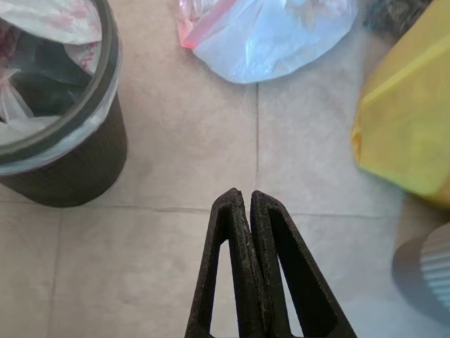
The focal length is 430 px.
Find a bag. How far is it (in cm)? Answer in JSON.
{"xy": [276, 22], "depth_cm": 56.8}
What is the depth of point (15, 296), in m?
0.630
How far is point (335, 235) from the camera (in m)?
0.669
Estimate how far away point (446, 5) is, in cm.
48.5
